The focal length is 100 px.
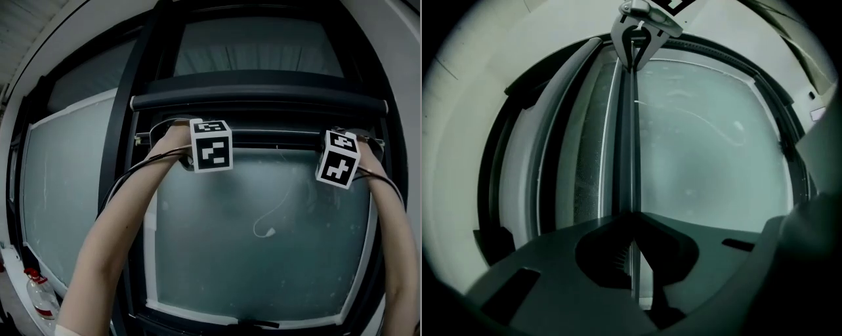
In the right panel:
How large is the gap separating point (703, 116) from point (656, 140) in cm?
13.6

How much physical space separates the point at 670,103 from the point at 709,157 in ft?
0.48

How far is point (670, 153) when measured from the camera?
176 mm

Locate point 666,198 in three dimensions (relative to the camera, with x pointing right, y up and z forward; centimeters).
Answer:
(5.9, -5.5, 16.2)

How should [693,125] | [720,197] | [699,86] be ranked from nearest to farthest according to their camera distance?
[720,197] → [693,125] → [699,86]

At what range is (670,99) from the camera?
20.2cm

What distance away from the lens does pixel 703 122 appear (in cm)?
18.3

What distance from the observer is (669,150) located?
0.18 metres

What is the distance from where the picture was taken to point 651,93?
215 millimetres

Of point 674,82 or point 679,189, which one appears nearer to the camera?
point 679,189

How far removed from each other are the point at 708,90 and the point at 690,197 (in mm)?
312

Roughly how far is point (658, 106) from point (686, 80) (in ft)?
0.52

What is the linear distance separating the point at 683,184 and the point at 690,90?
0.25m

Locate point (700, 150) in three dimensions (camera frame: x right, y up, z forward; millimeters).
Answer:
(132, 32, 170)

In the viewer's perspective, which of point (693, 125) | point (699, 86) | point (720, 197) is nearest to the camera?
point (720, 197)

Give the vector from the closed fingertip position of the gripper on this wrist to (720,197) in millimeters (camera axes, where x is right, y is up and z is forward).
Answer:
(159, -4, 38)

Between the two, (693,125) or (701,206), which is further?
(693,125)

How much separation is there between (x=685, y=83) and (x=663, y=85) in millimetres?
71

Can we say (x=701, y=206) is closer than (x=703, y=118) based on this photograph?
Yes

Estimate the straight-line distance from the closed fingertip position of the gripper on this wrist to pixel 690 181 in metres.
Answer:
0.11

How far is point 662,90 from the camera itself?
0.695 feet

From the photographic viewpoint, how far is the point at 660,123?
192 mm

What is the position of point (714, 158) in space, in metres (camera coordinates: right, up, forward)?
(0.166, 0.018, 0.164)

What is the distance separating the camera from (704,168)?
0.531ft

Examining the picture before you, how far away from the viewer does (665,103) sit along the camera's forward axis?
202 mm
